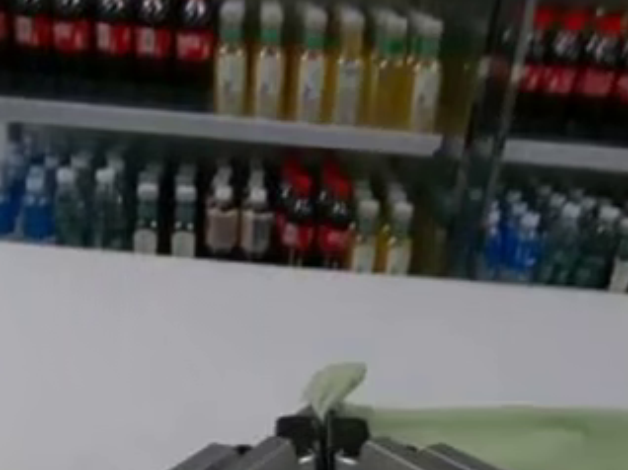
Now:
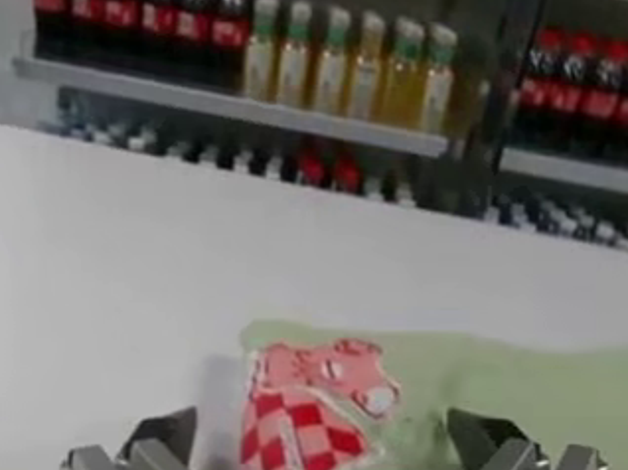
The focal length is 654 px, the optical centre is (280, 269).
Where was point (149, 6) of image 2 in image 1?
[102, 25]
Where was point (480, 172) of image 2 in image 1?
[478, 168]
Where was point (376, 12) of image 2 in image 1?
[350, 6]
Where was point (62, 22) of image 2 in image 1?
[6, 52]
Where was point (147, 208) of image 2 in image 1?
[198, 358]
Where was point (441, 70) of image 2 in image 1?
[428, 63]
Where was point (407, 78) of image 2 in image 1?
[393, 75]
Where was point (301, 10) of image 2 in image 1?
[271, 13]
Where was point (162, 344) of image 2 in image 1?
out of view
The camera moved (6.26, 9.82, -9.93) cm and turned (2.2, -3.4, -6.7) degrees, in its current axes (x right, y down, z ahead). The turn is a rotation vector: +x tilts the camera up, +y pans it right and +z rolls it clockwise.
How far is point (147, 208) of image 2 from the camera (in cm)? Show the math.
Same point in image 1: (198, 358)
Lens distortion: small
With the camera's turn undone = (198, 358) rotated by (-2.2, 3.4, 6.7) degrees = (225, 375)
Parallax in y = 375 - 208 = 167 px
Pixels from centre = 375 - 269 = 106 px
Depth = (focal length · move down - pixels from centre · move ahead) / parallax = (654 · 9.82 - 106 · (-9.93)) / 167 = (6422.28 - (-1052.58)) / 167 = 7474.86 / 167 = 44.8 cm
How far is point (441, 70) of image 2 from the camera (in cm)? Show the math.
Same point in image 1: (428, 63)
Lens distortion: small
With the camera's turn undone = (428, 63) rotated by (-2.2, 3.4, 6.7) degrees = (489, 108)
Parallax in x = 489 - 441 = 48 px
Pixels from centre = 489 - 280 = 209 px
Depth = (focal length · move right - pixels from centre · move ahead) / parallax = (654 · 6.26 - 209 · (-9.93)) / 48 = (4094.04 - (-2075.37)) / 48 = 6169.41 / 48 = 128.5 cm
